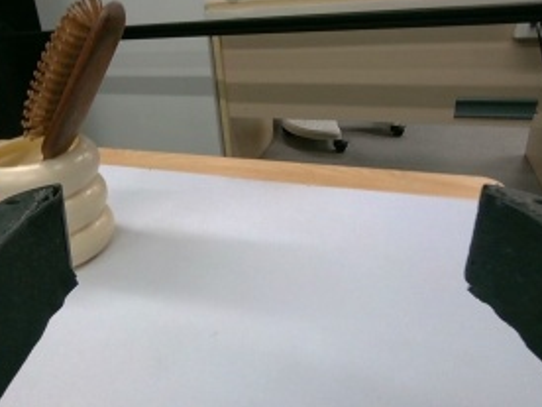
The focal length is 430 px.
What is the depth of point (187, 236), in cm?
39.5
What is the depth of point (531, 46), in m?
1.18
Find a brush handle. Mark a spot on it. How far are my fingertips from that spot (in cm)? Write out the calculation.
Where the fingertips would meet: at (262, 197), depth ~ 11.2 cm
Brush handle: at (107, 32), depth ~ 29.7 cm
Ahead = object depth - fingertip depth = 29.7 - 11.2 = 18.5 cm
Right of the fingertips ~ -9.4 cm
Down from the fingertips ~ -10.4 cm
Distance = sqrt(ahead**2 + right**2 + down**2) = sqrt(18.5**2 + (-9.4)**2 + (-10.4)**2) = 23.2 cm
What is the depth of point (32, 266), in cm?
8.0
